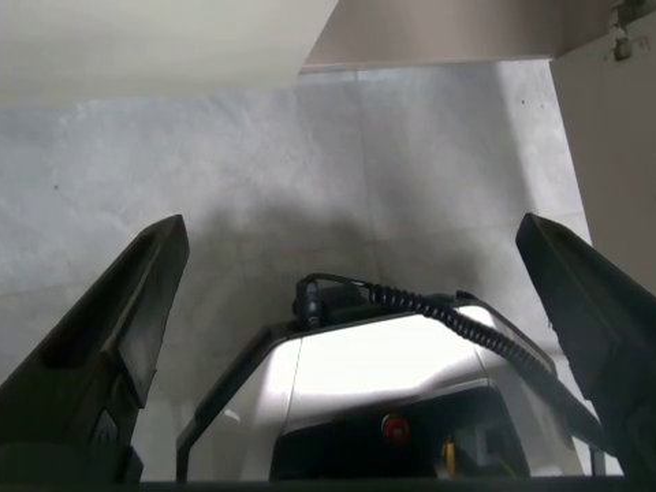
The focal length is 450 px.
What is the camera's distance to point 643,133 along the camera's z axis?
557mm

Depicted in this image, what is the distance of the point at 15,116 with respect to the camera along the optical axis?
1.952 ft

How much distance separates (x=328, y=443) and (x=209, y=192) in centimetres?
38.8

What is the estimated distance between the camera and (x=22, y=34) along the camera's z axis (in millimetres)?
323

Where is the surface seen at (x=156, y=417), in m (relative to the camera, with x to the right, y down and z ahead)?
(-0.260, 0.260, 0.675)

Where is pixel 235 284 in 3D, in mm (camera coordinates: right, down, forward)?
(-142, 59, 689)

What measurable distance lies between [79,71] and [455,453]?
564mm

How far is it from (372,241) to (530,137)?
0.340 m

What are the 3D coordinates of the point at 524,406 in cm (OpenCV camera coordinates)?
(23.3, 19.0, 53.3)

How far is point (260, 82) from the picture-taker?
54.1 cm

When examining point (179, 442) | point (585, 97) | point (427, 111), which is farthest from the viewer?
point (427, 111)

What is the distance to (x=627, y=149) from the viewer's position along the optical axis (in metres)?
0.584

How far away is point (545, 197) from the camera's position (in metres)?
0.806

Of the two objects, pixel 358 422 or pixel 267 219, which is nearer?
pixel 358 422

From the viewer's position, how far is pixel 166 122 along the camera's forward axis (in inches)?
25.23

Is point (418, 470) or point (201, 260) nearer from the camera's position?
point (418, 470)

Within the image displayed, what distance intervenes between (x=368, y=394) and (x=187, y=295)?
12.76 inches

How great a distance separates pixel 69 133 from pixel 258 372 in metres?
0.431

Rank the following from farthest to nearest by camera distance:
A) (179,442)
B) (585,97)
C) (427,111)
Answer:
1. (427,111)
2. (585,97)
3. (179,442)

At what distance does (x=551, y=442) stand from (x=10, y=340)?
28.79 inches

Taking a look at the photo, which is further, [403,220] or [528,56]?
[403,220]

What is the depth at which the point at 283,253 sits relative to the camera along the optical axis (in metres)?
0.702

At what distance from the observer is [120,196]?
638mm
